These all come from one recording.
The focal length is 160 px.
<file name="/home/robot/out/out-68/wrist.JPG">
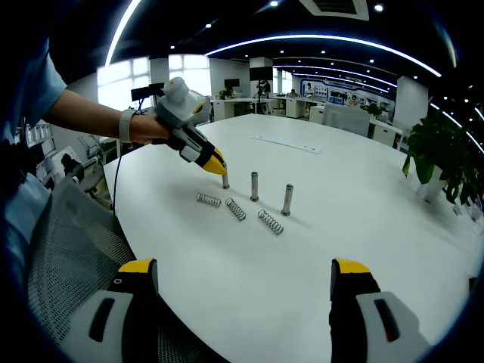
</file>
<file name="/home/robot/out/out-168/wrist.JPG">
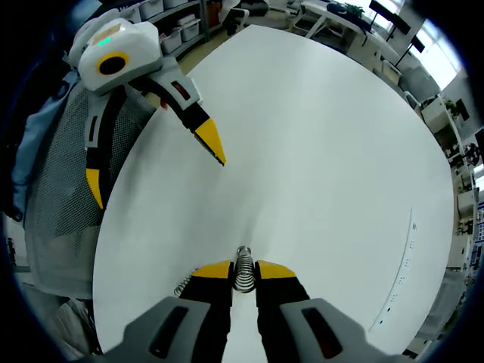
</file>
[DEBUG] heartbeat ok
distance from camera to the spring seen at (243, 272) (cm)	10
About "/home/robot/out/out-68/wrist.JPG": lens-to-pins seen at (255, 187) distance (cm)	30
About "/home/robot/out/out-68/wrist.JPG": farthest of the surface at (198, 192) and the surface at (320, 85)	surface at (320, 85)
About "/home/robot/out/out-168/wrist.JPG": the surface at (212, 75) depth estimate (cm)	26
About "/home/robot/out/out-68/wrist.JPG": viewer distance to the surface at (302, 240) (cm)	23
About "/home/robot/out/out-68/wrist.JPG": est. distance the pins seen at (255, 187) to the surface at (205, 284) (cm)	19
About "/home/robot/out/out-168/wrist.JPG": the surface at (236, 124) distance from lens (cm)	23
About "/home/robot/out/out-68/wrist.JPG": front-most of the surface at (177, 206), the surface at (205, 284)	surface at (205, 284)
